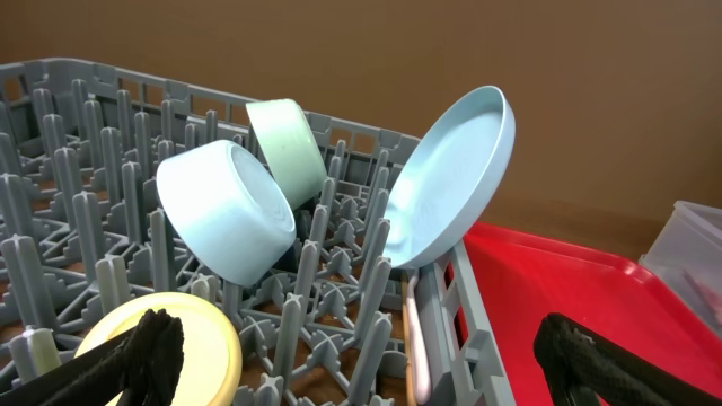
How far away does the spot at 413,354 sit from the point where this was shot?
0.259 metres
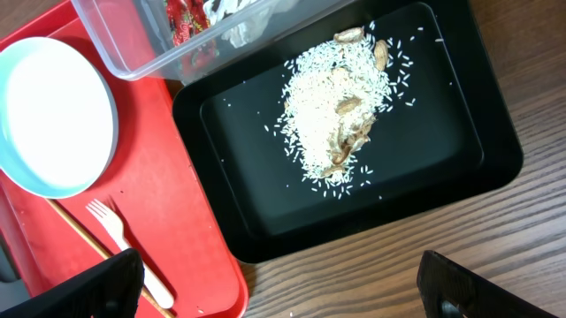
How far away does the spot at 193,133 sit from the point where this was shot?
0.294 metres
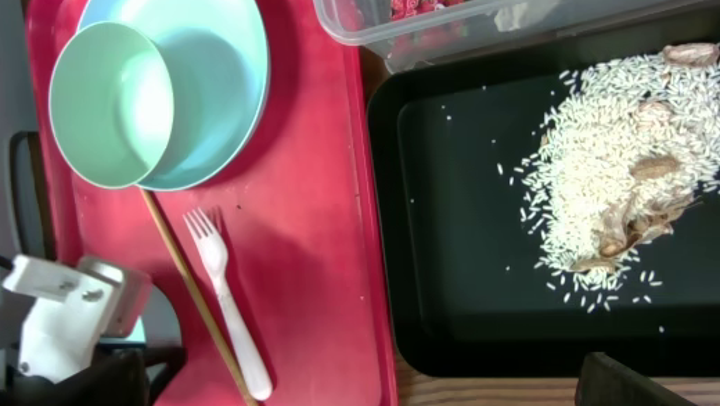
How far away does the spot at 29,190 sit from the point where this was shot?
0.400 metres
